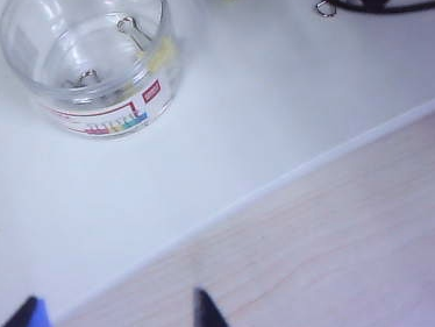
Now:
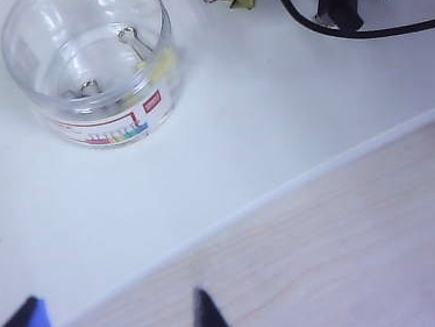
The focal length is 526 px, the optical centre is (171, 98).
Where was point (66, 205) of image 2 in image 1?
[65, 195]
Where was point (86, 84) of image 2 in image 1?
[85, 74]
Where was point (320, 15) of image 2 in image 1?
moved
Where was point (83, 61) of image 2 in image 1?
[82, 50]
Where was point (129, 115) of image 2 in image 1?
[128, 105]
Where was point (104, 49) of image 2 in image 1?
[103, 39]
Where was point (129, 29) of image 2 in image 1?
[128, 19]
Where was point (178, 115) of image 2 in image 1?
[178, 106]
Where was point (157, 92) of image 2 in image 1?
[156, 82]
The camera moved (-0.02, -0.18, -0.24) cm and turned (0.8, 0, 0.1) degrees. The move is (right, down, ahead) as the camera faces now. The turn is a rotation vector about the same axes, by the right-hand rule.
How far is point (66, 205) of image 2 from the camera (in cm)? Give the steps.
Same point in image 1: (65, 195)
Lens distortion: small
Corrected for the turn = (65, 195) rotated by (-0.8, 0, -0.1) degrees = (65, 203)
Disparity in y = 203 − 205 = -2 px, too small to triangulate
Depth ≈ 32.9 cm
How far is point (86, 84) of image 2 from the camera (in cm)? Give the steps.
Same point in image 1: (85, 74)
Lens distortion: small
Corrected for the turn = (85, 74) rotated by (-0.8, 0, -0.1) degrees = (85, 82)
Disparity in y = 82 − 84 = -2 px, too small to triangulate
Depth ≈ 36.6 cm
